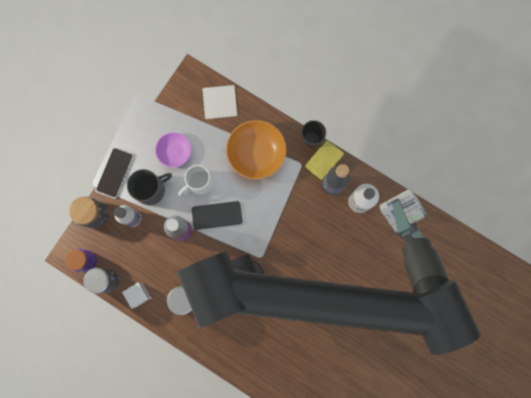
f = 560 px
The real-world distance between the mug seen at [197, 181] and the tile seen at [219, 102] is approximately 0.24 meters.
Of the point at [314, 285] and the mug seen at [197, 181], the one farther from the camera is the mug seen at [197, 181].
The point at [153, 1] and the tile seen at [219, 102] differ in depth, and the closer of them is the tile seen at [219, 102].
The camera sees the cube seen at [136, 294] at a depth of 1.54 meters.
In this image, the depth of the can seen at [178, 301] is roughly 1.48 meters.
